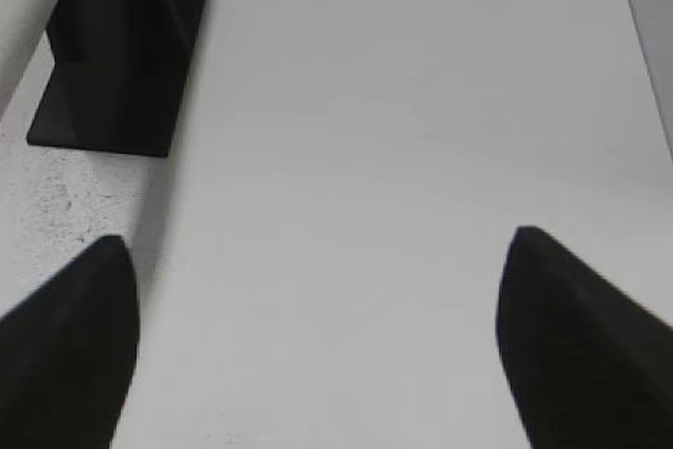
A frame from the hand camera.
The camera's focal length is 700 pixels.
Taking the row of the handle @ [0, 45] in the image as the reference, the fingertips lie below it.
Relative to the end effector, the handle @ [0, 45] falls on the left.
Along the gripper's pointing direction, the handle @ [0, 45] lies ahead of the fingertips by 14.0 centimetres.
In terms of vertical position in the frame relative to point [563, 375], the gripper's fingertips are further up.
